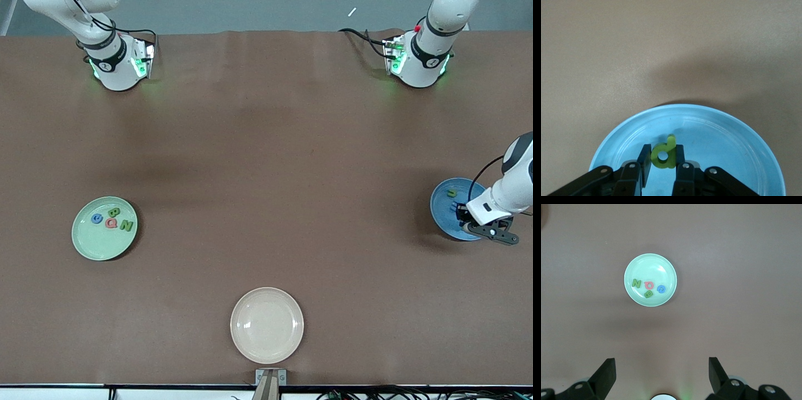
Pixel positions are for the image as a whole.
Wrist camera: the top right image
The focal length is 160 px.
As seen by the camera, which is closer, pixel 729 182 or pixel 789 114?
pixel 729 182

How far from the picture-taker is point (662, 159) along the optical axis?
0.551ft

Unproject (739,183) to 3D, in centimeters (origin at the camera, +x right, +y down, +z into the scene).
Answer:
(4.1, 5.2, 9.7)

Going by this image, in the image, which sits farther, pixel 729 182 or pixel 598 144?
pixel 598 144

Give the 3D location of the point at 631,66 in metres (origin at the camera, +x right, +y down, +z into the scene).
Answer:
(-0.045, -0.036, 0.172)

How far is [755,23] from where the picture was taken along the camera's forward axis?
0.158m

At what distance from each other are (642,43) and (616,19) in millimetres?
37

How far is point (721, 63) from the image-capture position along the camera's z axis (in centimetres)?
16.5

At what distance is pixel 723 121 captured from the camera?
15.6cm

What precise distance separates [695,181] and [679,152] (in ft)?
0.128

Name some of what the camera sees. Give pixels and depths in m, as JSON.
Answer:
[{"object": "blue plate", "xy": [736, 138], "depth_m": 0.164}]

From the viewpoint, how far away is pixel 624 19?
166mm

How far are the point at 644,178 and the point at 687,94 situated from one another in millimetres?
92

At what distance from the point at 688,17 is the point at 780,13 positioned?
9.1cm

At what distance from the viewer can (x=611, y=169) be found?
0.112 meters

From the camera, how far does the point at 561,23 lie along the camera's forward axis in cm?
17.1

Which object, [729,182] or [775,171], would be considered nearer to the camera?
[729,182]

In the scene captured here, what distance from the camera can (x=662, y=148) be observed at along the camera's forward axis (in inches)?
5.87
